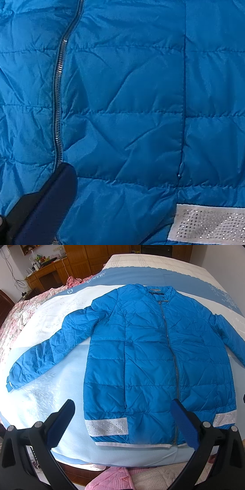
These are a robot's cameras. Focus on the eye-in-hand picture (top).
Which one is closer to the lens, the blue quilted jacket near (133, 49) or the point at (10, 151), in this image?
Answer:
blue quilted jacket near (133, 49)
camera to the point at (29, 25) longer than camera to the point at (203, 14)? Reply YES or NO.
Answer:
YES
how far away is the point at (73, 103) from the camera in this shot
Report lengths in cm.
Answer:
26.6
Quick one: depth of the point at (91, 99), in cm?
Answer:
26.0
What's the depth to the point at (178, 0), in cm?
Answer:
26.5
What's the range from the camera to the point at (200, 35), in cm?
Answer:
24.9
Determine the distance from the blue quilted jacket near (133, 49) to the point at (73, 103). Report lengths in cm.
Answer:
7.9
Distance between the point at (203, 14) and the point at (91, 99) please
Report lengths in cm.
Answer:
14.1
